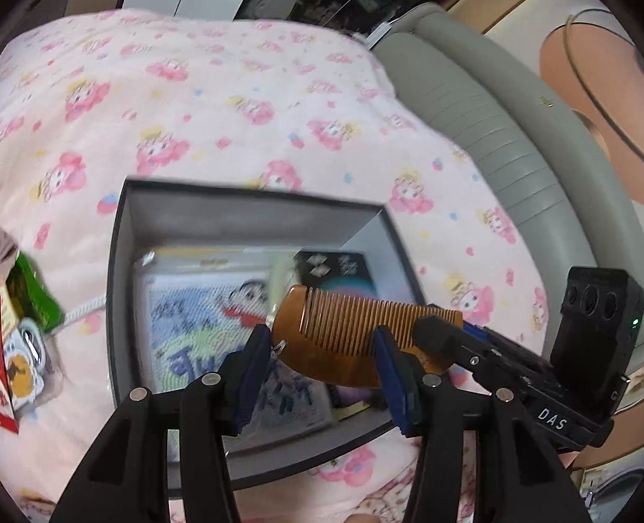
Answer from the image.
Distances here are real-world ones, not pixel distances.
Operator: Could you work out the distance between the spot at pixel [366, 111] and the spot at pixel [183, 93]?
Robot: 36.9 centimeters
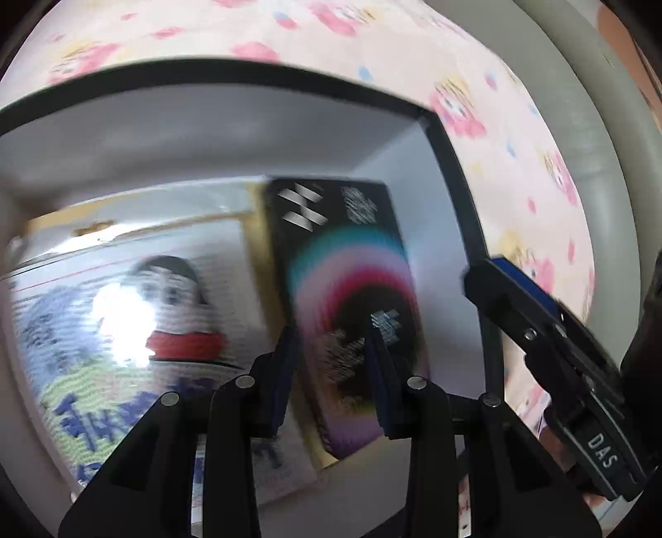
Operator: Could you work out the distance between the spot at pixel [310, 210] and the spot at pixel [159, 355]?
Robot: 12.9 centimeters
